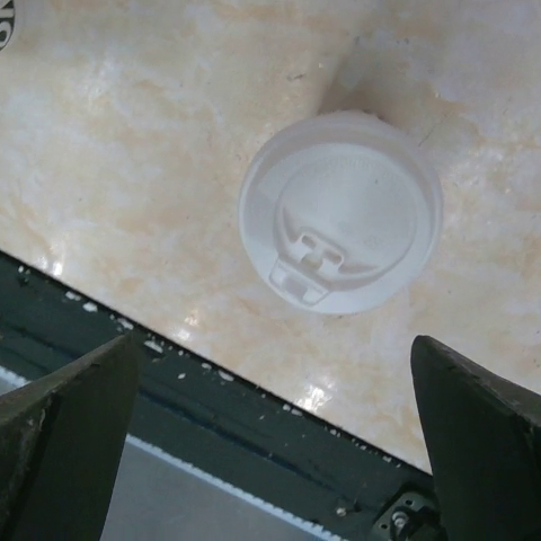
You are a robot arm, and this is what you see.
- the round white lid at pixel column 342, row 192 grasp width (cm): 8.3
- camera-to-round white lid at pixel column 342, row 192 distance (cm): 19.8
